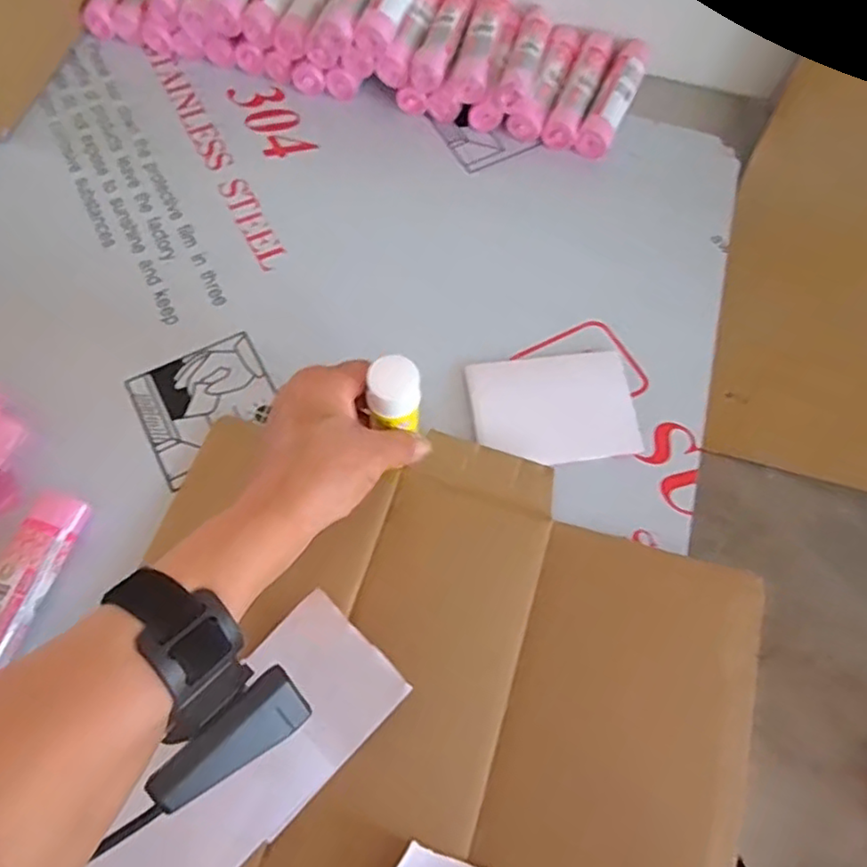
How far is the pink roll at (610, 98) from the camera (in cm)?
55.8
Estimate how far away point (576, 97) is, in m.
0.552
